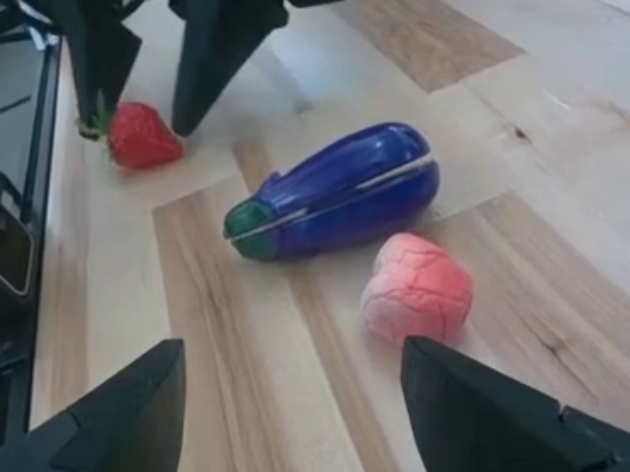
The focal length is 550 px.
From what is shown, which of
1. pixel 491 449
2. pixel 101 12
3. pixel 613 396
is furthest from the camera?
pixel 101 12

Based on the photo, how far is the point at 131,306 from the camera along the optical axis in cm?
19.8

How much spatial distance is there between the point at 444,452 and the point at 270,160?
17.3 cm

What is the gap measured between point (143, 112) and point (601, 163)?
187mm

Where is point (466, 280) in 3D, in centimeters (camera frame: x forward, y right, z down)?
(15.0, 3.9, 1.2)

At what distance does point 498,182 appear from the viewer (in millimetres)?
200

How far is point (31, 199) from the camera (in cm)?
27.4

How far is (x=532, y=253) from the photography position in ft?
0.570

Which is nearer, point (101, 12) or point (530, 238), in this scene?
point (530, 238)

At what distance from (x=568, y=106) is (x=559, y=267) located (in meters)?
0.081

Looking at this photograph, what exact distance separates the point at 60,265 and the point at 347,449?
5.97 inches

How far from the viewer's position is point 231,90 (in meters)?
0.301

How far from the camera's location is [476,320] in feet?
0.529

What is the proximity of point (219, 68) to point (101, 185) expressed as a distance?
0.269 ft

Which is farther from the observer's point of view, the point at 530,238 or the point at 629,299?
the point at 530,238

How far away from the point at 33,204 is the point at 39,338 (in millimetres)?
99

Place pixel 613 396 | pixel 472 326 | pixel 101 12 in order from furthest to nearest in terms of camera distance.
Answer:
pixel 101 12, pixel 472 326, pixel 613 396

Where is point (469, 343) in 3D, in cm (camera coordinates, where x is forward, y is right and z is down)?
(15.6, 4.2, 3.0)

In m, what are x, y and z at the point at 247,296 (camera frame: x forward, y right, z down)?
(0.189, -0.024, 0.021)

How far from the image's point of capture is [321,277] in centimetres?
18.7

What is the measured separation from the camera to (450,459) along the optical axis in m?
0.088

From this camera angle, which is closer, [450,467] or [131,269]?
[450,467]

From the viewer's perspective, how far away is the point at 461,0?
11.99 inches
